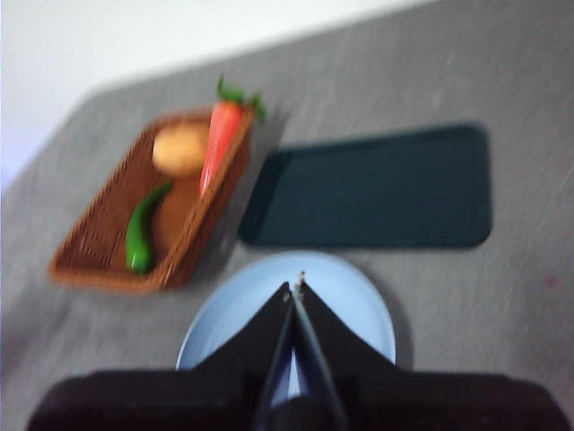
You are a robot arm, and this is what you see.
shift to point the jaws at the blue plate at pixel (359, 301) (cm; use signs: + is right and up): [5.9, -13.1]
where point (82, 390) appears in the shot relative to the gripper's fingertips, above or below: below
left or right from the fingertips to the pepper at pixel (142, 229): left
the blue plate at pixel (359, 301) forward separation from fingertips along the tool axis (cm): 19.4
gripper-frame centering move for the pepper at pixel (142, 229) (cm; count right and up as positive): [-18.8, -12.7]
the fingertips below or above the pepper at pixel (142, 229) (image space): below
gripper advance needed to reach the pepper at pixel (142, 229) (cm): 34.8
